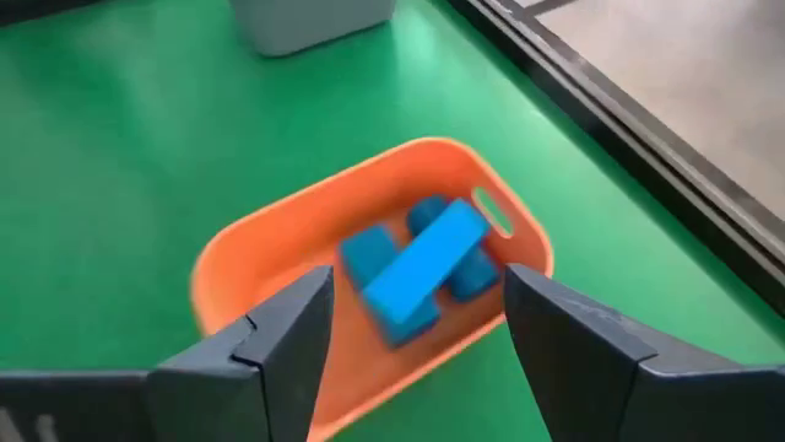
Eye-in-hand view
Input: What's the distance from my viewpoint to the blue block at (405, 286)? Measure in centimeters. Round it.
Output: 19 cm
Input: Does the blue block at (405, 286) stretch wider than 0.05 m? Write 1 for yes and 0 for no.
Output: 0
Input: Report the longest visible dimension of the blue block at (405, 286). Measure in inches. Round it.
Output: 3 in
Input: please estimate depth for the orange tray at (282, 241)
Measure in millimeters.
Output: 211 mm
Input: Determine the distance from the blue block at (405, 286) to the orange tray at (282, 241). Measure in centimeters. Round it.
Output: 7 cm
